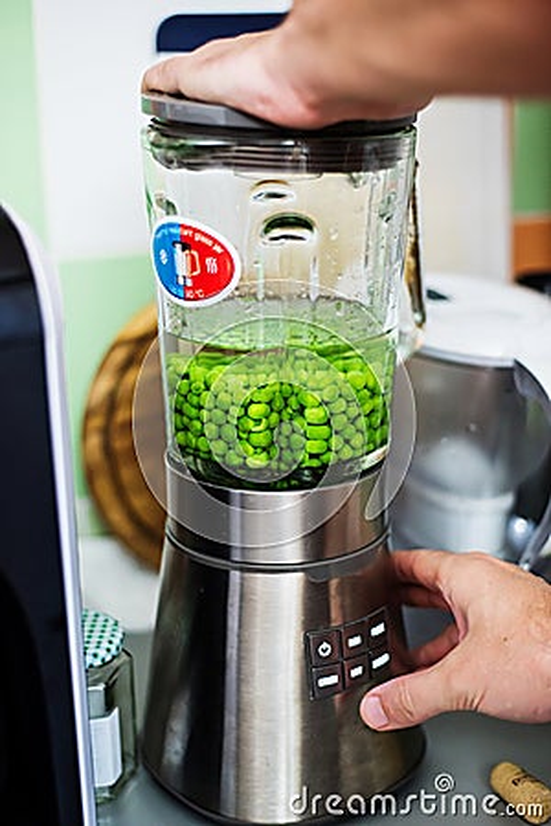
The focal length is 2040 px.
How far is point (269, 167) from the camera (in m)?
1.171
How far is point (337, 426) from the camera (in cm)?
121.3
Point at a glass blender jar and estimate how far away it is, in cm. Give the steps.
Position in the image: (276, 290)
Edges: (265, 125), (287, 489)
Size in pixels = sqrt((287 - 265)^2 + (489 - 125)^2) = 365 px
Actual size ≈ 21.7 cm
Depth = focal length * actual size / size in pixels = 2040 * 21.7 / 365 = 121.3 cm
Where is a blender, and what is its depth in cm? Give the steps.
Position in the image: (276, 457)
Edges: (276, 133), (276, 821)
Size in pixels = 821 - 133 = 688 px
Actual size ≈ 41.2 cm
Depth = focal length * actual size / size in pixels = 2040 * 41.2 / 688 = 122.2 cm
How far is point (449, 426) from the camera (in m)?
1.447
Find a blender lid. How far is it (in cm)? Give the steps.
Position in the image: (245, 122)
Edges: (142, 107), (410, 125)
Size in pixels = sqrt((410 - 142)^2 + (125 - 107)^2) = 269 px
Actual size ≈ 15.1 cm
Depth = focal length * actual size / size in pixels = 2040 * 15.1 / 269 = 114.5 cm
